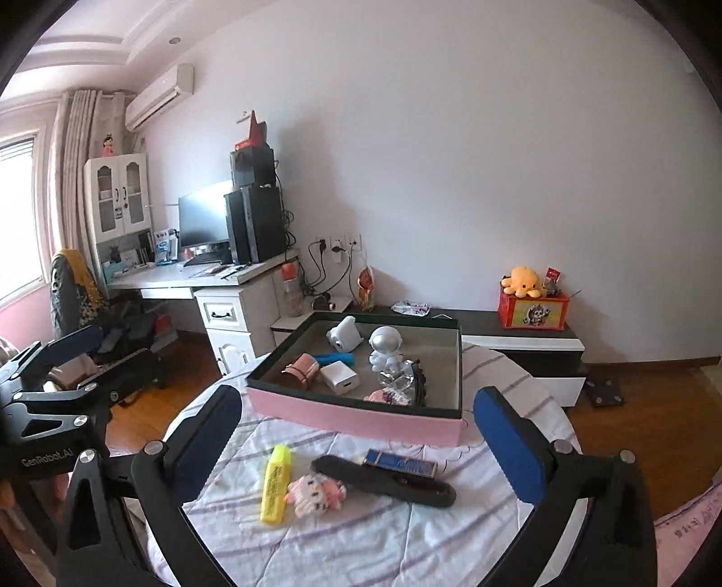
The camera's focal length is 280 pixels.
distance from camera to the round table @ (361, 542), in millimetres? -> 182 mm, roughly.
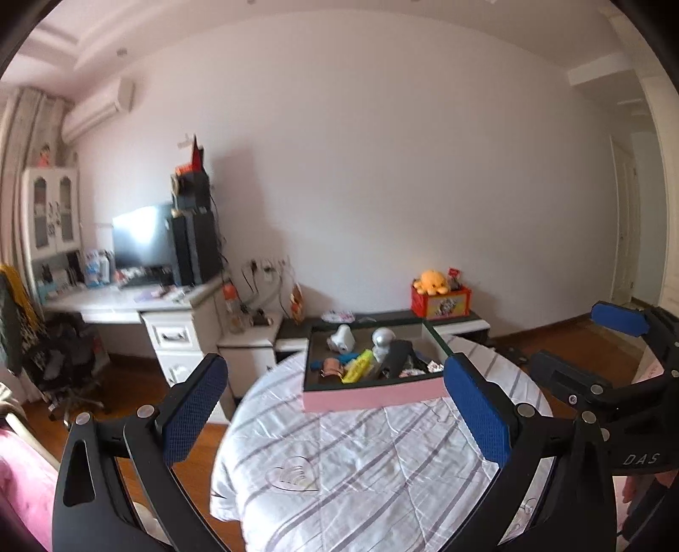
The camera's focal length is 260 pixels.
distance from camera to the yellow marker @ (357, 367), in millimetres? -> 456 mm, roughly.
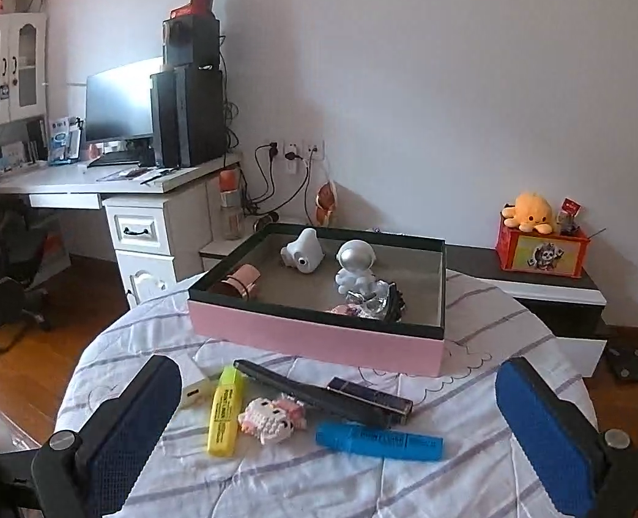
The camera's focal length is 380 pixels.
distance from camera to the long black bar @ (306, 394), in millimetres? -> 299 mm, roughly.
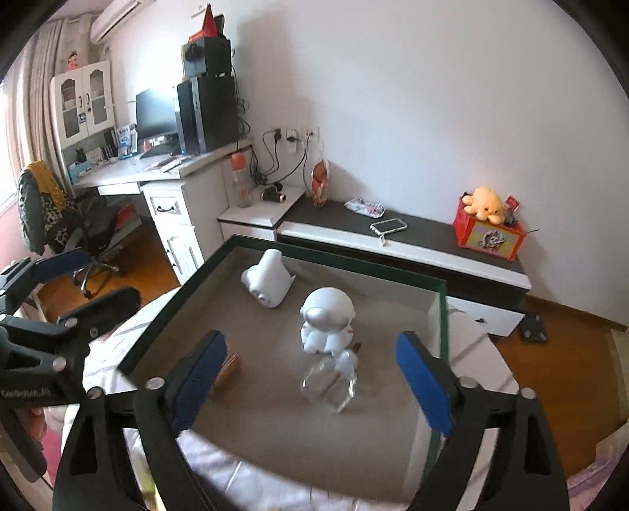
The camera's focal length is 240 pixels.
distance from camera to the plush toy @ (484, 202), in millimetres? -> 768 mm, roughly.
